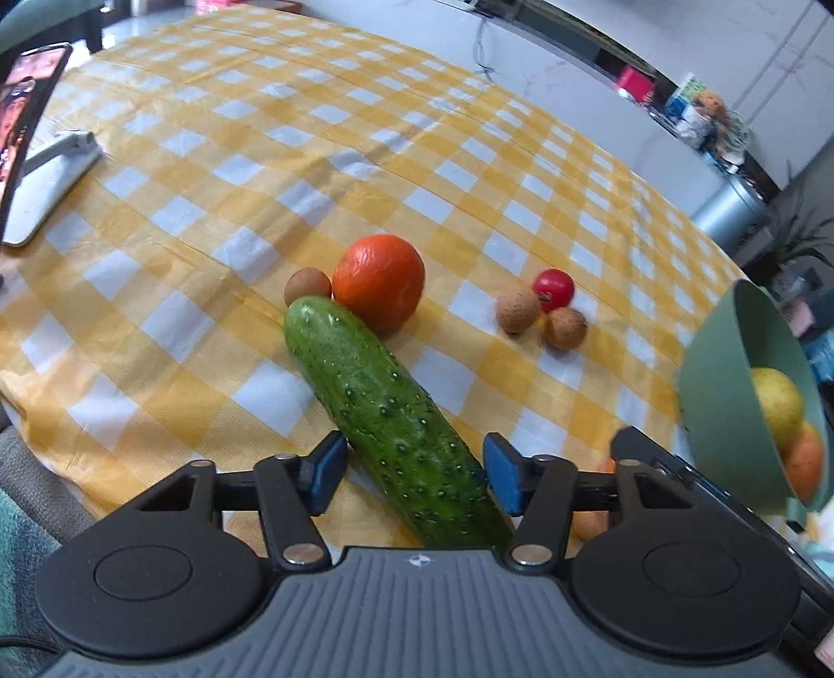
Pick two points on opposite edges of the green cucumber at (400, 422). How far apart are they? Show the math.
Actual span ≈ 3.6 cm
Opposite edges: (355, 456), (432, 399)
Apparent span = √((432 - 355)² + (456 - 399)²) = 96 px
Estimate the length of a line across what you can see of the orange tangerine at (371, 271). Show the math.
Actual span ≈ 4.1 cm
Opposite edges: (346, 251), (416, 307)
Apparent span = √((416 - 346)² + (307 - 251)²) = 90 px
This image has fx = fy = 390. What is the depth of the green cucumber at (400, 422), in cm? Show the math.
Distance from the camera = focal length · actual span / apparent span = 390 · 3.6 / 96 = 14.6 cm
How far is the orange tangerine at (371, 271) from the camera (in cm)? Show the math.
Distance from the camera = focal length · actual span / apparent span = 390 · 4.1 / 90 = 17.8 cm
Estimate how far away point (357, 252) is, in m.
0.17
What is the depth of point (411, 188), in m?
0.26
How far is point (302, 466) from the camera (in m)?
0.11
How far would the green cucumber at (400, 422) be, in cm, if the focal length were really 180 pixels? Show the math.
Distance from the camera = focal length · actual span / apparent span = 180 · 3.6 / 96 = 6.8 cm
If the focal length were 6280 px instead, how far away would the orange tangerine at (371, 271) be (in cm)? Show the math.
Distance from the camera = focal length · actual span / apparent span = 6280 · 4.1 / 90 = 286.1 cm
